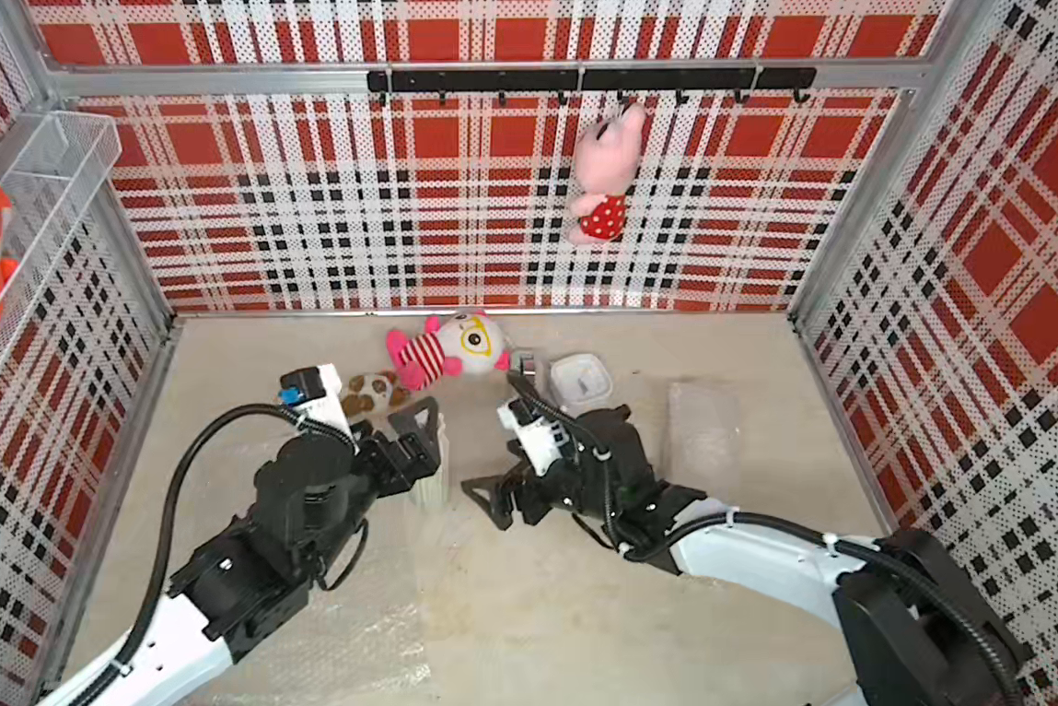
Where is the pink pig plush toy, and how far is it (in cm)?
(608, 155), 92.6 cm
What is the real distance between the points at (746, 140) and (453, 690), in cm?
88.5
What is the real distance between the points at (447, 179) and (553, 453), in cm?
51.8
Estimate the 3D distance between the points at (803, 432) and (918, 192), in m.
0.385
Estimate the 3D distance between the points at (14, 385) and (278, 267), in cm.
47.9
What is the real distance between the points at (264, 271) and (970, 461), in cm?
111.1
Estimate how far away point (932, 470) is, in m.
0.943
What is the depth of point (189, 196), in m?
1.091
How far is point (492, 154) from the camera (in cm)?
103.8
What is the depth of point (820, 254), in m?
1.167
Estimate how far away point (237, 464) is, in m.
1.030
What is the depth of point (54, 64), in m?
0.901
